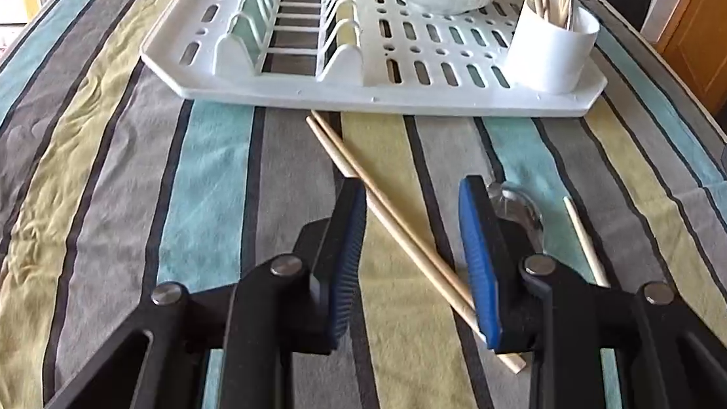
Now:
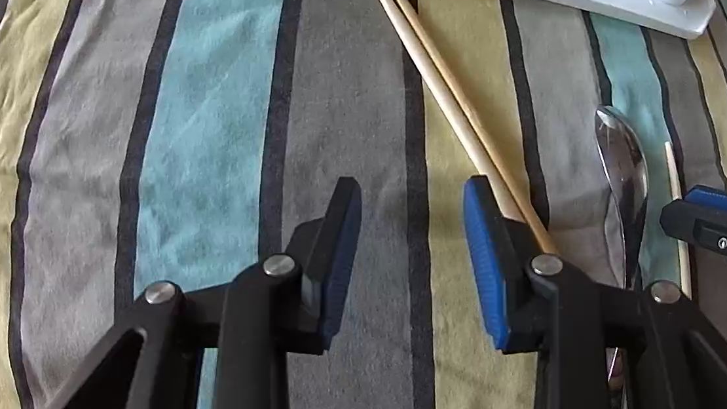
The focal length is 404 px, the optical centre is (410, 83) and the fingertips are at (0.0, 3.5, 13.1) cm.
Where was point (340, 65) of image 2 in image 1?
[290, 176]
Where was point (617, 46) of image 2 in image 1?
[509, 137]
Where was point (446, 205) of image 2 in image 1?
[369, 259]
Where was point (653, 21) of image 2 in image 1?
[541, 111]
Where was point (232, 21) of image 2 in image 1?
[217, 153]
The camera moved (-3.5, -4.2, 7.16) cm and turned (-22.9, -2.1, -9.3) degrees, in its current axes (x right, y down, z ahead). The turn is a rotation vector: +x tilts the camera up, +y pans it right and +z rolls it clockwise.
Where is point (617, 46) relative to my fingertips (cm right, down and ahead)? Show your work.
Match in image 1: (509, 137)
Lens distortion: too large to triangulate
Estimated depth ≈ 21.2 cm
Right of the camera ≈ 12.1 cm
Down from the camera ≈ -2.2 cm
Offset = (right, down, depth) - fingertips = (12.1, -2.2, 21.2) - (0.0, 3.5, 13.1) = (12.1, -5.7, 8.1) cm
Between the fingers? no
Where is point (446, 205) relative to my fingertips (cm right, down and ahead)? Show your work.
Match in image 1: (369, 259)
Lens distortion: too large to triangulate
Estimated depth ≈ 14.6 cm
Right of the camera = (x - centre x) · depth / focal length = (446 - 410) · 14.6 / 404 = 1.3 cm
Down from the camera = (y - centre y) · depth / focal length = (205 - 83) · 14.6 / 404 = 4.4 cm
Offset = (right, down, depth) - fingertips = (1.3, 4.4, 14.6) - (0.0, 3.5, 13.1) = (1.3, 0.9, 1.5) cm
Between the fingers? maybe
